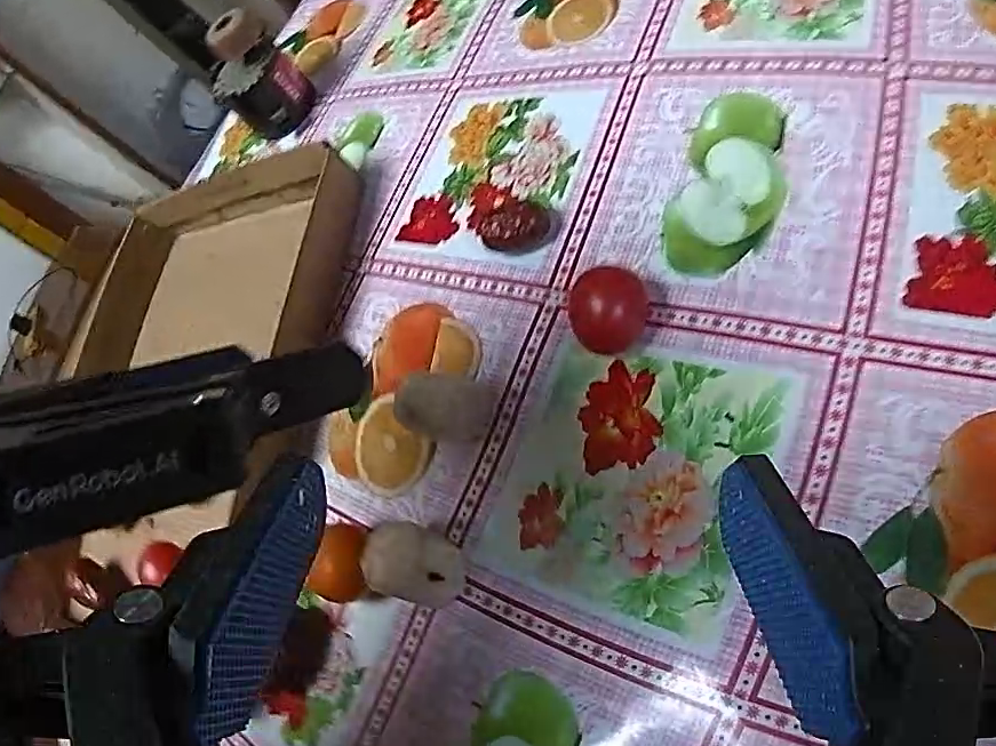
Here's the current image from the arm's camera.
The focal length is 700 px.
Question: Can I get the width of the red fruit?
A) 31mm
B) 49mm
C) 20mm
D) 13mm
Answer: A)

